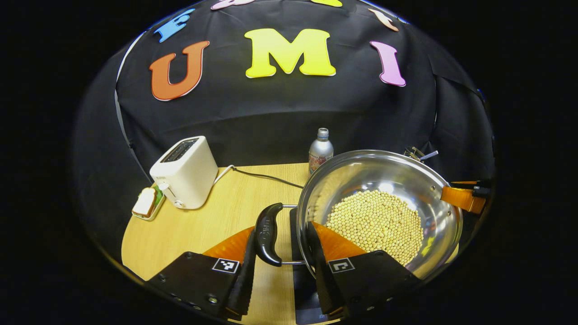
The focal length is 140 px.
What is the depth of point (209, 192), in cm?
41.1
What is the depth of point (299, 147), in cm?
63.4
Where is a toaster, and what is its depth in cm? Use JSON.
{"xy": [183, 170], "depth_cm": 28.9}
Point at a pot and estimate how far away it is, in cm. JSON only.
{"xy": [358, 170], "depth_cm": 22.7}
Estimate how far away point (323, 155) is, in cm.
34.2
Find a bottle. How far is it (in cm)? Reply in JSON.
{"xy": [322, 147], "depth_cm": 33.8}
